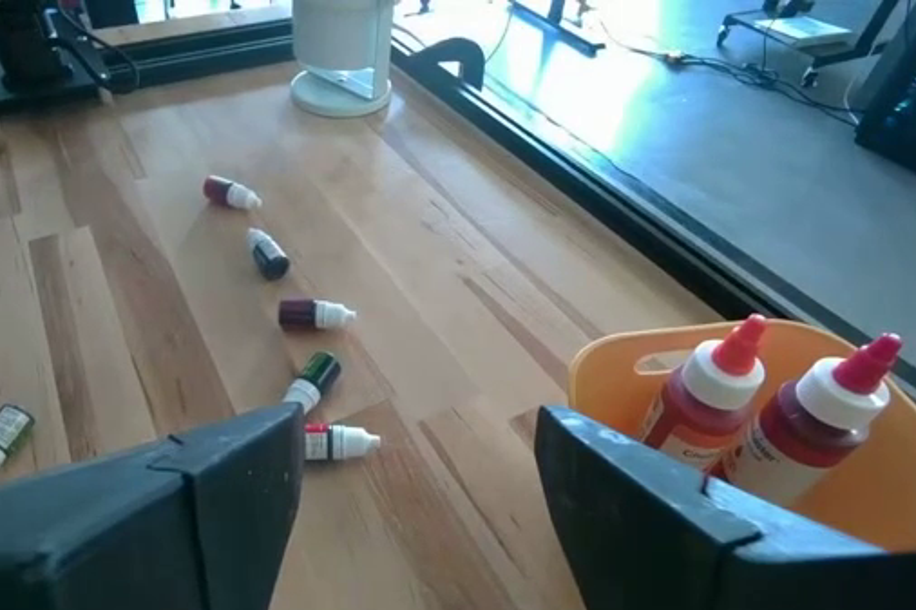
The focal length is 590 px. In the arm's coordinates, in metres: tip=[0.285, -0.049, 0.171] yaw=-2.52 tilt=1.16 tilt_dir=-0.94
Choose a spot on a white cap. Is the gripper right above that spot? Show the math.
White cap: at (721, 390)
Going straight down, the gripper lands: below the picture
Gap right in the picture ≈ 0.127 m
Gap up in the picture ≈ 0.086 m
Picture right, in the arm's axes = (cos(yaw), sin(yaw)) = (cos(-2.52), sin(-2.52)) = (-0.813, -0.582)
Picture up, in the arm's axes = (-sin(yaw), cos(yaw)) = (0.582, -0.813)
Move = gap right * picture right + gap up * picture up = 0.127 * (-0.813, -0.582) + 0.086 * (0.582, -0.813) = (-0.053, -0.144) m
New position = tip + move = (0.285, -0.049) + (-0.053, -0.144) = (0.232, -0.193) m
Distance to move = sqrt((-0.053)^2 + (-0.144)^2) = 0.153 m
Lined up (within 0.02 m)? 0.153 >= 0.02, so no
